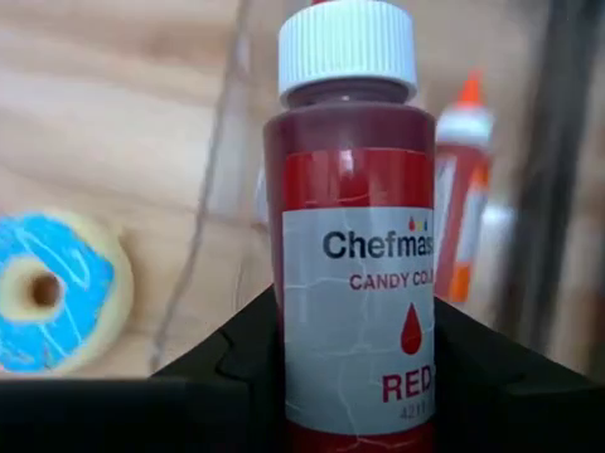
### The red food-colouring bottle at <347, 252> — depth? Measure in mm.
The depth of the red food-colouring bottle at <347, 252> is 69mm.

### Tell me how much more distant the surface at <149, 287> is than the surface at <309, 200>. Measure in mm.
The additional distance from the camera to the surface at <149, 287>, beyond the surface at <309, 200>, is 154mm.

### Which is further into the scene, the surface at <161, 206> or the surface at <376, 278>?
From the camera's viewpoint, the farther of the surface at <161, 206> and the surface at <376, 278> is the surface at <161, 206>.

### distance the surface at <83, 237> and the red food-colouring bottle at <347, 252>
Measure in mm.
The distance separating the surface at <83, 237> and the red food-colouring bottle at <347, 252> is roughly 171mm.

